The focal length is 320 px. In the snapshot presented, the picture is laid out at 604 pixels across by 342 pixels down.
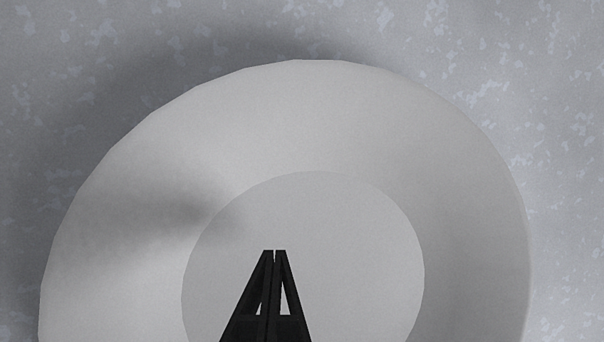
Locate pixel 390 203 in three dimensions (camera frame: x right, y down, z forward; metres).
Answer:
(0.041, 0.015, 0.151)

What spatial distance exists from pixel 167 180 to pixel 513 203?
14.5 cm

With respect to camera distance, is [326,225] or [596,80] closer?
[326,225]

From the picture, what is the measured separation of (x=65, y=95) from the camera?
12.4 centimetres

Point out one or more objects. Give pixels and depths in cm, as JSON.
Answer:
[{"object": "plate", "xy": [310, 186], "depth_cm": 14.3}]

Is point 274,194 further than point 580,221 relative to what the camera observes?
No

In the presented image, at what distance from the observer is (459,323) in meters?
0.159

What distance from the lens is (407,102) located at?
12.8 centimetres

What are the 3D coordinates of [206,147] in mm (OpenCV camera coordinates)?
(-36, -9, 122)

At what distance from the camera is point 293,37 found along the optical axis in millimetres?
137

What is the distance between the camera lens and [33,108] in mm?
122

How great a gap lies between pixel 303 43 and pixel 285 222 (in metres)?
0.077

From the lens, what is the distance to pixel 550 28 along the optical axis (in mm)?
160

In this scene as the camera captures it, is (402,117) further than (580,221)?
No

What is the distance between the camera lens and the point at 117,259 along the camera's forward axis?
121 mm

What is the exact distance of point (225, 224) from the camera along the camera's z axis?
0.138 m

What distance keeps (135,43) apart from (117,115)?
2.9cm

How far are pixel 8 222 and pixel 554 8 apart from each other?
25.9cm
